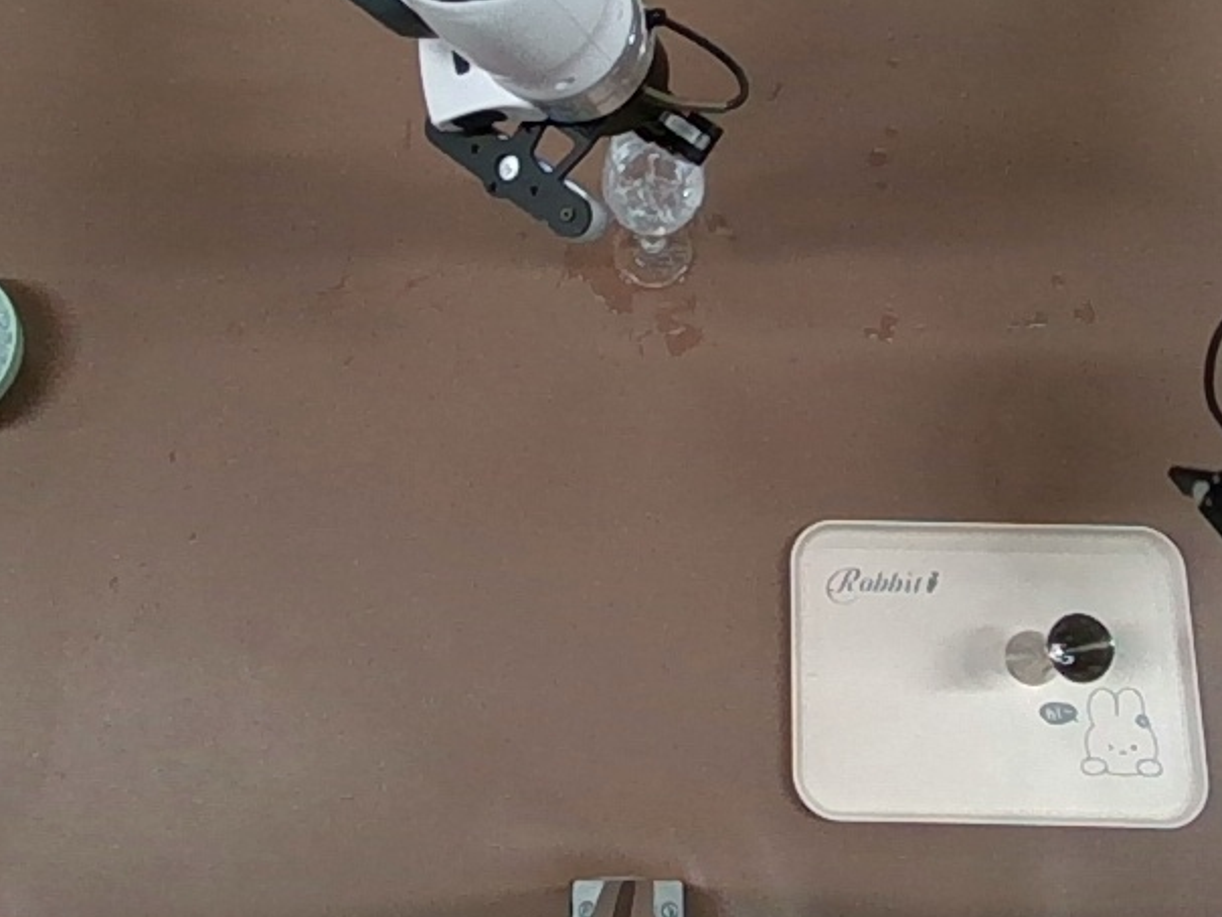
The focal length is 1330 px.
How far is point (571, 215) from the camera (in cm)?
73.7
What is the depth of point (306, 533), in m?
1.069
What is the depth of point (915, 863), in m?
0.970
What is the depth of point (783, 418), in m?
1.090
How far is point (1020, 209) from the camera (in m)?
1.152
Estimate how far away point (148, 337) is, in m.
1.129
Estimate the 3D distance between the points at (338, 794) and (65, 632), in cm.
25.3
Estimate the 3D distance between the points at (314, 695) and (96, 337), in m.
0.356
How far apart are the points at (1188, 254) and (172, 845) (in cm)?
93.5
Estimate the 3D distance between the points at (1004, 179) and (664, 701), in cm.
52.7
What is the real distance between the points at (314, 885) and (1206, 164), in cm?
93.4
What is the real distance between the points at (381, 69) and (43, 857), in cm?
68.8
